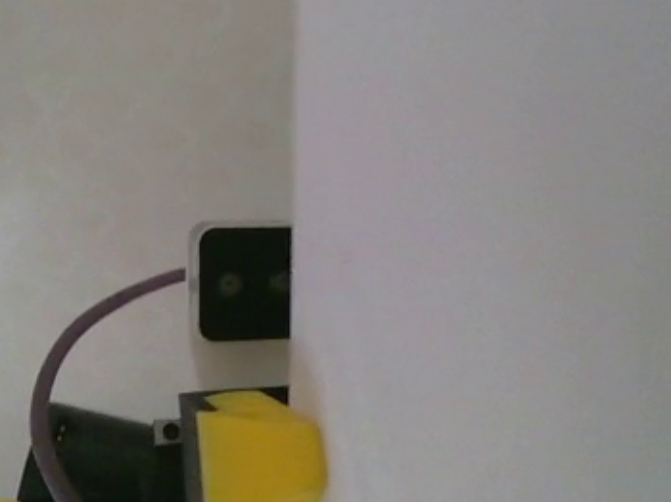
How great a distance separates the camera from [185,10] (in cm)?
56.2

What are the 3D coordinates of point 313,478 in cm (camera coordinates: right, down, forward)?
(-0.6, 5.5, 18.2)

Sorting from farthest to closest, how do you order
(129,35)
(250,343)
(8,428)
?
1. (8,428)
2. (129,35)
3. (250,343)

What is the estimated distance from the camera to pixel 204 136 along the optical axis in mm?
601

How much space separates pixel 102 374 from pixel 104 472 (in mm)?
390

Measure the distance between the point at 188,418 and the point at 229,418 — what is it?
21 mm

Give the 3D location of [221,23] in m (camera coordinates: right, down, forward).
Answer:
(-0.087, -0.173, 0.568)

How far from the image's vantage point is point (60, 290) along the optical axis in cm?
65.0

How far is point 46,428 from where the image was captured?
0.992 feet

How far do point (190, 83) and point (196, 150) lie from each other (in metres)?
0.055

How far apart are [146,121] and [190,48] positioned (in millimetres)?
69

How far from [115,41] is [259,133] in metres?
0.133

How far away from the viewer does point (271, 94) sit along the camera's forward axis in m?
0.592

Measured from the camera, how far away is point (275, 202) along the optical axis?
0.627 metres

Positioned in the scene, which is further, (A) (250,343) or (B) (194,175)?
(B) (194,175)

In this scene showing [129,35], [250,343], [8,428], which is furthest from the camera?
[8,428]

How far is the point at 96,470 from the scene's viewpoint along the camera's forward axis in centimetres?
30.3

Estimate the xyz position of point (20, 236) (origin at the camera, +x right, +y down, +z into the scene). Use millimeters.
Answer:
(-274, -12, 627)

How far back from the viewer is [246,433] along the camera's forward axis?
191 millimetres

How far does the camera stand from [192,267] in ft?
0.851

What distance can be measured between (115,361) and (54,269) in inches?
3.97

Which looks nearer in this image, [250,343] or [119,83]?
[250,343]

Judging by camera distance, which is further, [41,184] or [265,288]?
[41,184]
